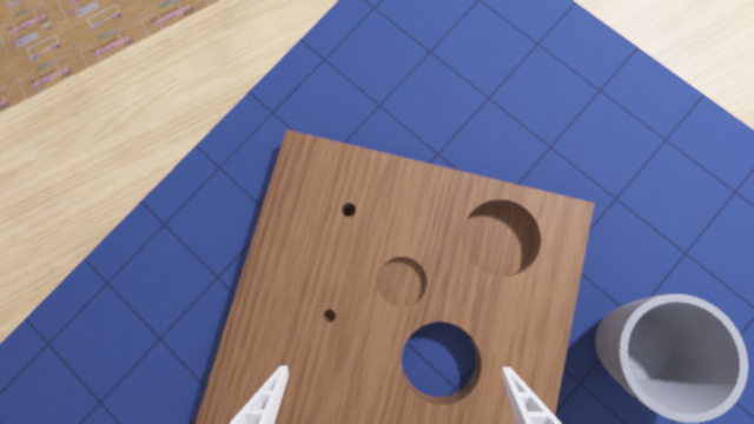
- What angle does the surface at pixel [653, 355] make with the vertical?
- 90 deg
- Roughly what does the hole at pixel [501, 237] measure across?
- 40 millimetres
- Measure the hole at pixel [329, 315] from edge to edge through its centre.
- 7 millimetres
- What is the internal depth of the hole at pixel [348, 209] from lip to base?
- 12 millimetres
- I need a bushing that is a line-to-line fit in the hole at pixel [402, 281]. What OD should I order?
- 25 millimetres
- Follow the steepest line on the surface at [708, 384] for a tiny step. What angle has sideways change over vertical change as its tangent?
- 8 deg
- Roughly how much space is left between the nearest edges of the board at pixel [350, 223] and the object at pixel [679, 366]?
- 14 millimetres
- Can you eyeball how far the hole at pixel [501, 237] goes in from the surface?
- 12 millimetres
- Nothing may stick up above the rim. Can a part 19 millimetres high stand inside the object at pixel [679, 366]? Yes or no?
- Yes
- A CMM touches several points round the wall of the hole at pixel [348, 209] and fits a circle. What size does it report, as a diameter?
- 8 millimetres
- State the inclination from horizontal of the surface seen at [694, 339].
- 79 deg
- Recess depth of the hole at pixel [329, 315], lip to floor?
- 6 millimetres
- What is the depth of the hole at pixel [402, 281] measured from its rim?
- 4 millimetres
